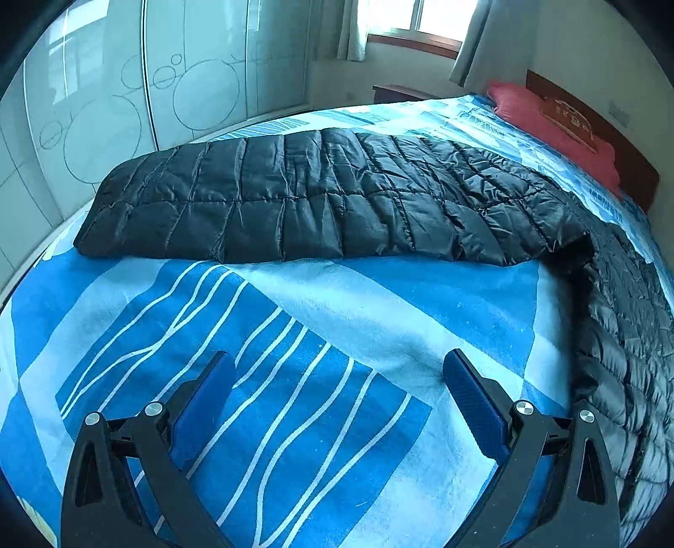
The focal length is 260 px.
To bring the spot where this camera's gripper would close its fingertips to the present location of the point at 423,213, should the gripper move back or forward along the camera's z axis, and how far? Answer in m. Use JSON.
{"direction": "forward", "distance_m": 0.032}

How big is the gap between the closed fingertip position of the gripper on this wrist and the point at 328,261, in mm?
48

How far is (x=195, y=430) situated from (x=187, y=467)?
0.025 m

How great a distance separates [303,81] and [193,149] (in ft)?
7.254

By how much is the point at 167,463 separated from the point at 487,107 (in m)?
1.567

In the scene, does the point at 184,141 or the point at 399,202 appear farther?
the point at 184,141

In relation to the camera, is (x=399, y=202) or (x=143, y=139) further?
(x=143, y=139)

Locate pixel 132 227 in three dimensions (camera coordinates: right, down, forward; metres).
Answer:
(-0.147, -0.039, 0.137)

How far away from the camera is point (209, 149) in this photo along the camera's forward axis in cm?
19.7

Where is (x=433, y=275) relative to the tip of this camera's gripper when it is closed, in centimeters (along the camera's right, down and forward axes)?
(5.5, -3.8, 1.3)

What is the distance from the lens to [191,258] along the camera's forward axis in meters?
0.137

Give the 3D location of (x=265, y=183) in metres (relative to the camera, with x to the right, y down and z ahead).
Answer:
(-0.054, -0.073, 0.174)

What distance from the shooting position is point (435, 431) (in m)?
0.090

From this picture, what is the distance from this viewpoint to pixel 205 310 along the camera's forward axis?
0.115m

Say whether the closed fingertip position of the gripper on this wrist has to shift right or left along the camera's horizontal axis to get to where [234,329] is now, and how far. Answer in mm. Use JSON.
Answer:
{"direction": "left", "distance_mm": 48}

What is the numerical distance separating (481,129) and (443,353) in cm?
67.4

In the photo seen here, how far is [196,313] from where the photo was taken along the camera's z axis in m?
0.114

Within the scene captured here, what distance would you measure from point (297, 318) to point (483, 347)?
0.097 m

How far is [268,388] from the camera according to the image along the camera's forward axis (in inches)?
3.79

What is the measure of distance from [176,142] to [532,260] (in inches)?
71.13

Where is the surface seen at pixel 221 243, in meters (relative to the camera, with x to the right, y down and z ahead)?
(-0.070, -0.023, 0.142)

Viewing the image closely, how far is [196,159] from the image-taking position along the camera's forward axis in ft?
0.610

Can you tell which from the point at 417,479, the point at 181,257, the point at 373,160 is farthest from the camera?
the point at 373,160

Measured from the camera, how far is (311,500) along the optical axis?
0.069 m

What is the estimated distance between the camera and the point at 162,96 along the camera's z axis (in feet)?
3.056

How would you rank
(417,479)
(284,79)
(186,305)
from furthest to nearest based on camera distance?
(284,79) → (186,305) → (417,479)

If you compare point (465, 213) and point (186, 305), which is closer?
point (186, 305)
